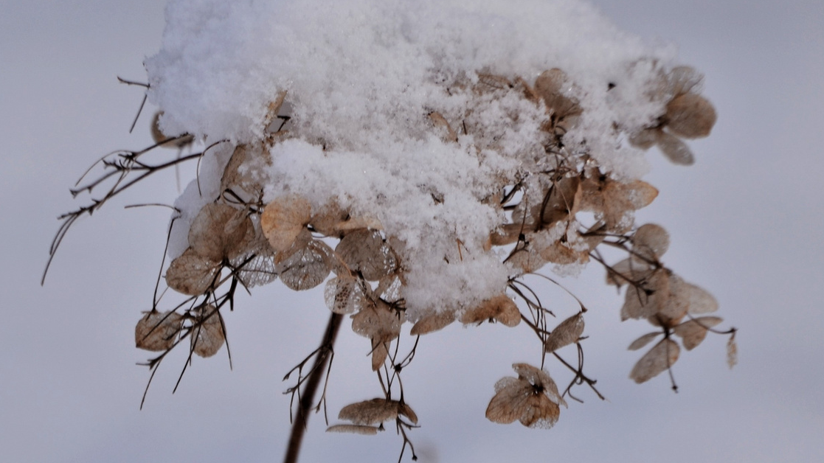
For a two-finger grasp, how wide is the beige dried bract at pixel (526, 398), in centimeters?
2.0 cm.

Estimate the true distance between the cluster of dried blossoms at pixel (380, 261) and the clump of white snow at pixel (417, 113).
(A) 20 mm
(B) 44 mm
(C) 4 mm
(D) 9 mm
(B) 44 mm

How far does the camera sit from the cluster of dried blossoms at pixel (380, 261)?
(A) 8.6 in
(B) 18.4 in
(A) 8.6 in

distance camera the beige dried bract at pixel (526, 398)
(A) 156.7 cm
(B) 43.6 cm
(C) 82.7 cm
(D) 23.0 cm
(D) 23.0 cm

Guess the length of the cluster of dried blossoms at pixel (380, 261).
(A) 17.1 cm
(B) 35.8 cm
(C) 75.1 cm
(A) 17.1 cm

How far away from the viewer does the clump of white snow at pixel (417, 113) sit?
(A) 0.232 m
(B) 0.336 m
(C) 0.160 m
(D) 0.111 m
(A) 0.232 m

